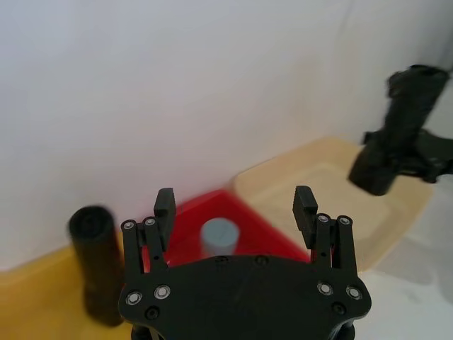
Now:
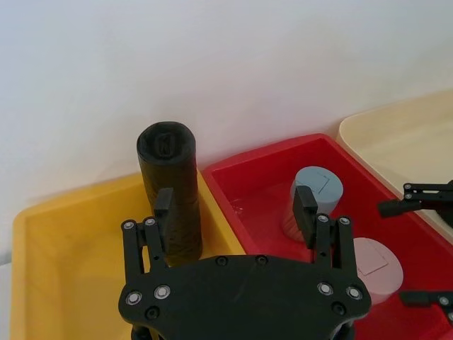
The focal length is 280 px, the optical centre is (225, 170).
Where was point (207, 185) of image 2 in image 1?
hidden
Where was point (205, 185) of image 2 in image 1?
hidden
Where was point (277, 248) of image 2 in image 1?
hidden
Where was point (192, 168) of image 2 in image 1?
[114, 239]
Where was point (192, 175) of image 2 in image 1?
[115, 245]
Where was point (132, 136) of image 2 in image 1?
[59, 217]
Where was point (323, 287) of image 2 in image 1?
on the gripper
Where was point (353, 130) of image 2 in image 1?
[247, 182]
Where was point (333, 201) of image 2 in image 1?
[231, 244]
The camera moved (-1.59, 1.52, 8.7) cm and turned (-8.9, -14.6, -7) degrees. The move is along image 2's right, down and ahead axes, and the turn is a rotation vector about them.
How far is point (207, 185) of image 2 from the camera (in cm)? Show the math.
Match in image 1: hidden, so can't triangulate
Estimated depth ≈ 30.4 cm
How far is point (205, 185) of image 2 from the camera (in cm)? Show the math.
Match in image 1: hidden, so can't triangulate
Estimated depth ≈ 30.0 cm
